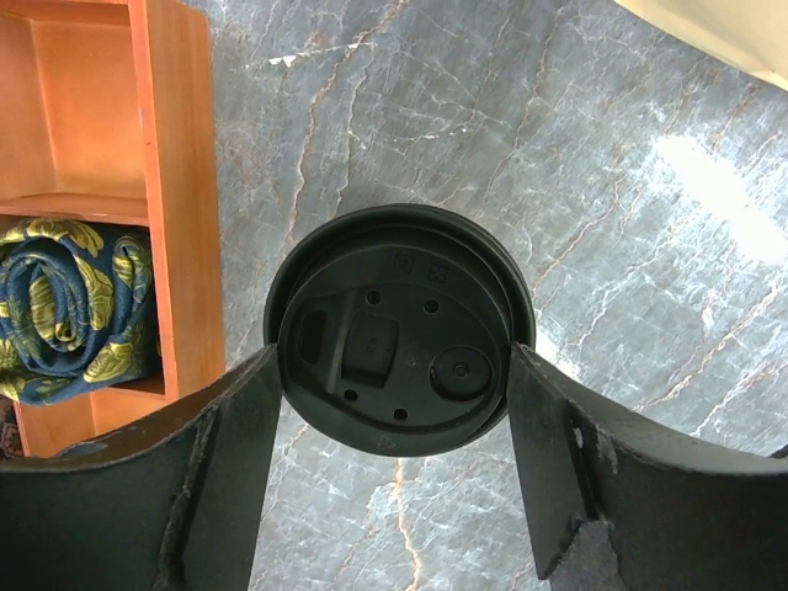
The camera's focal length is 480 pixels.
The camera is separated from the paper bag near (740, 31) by 7.8 inches.
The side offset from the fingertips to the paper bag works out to 5.6 inches right.
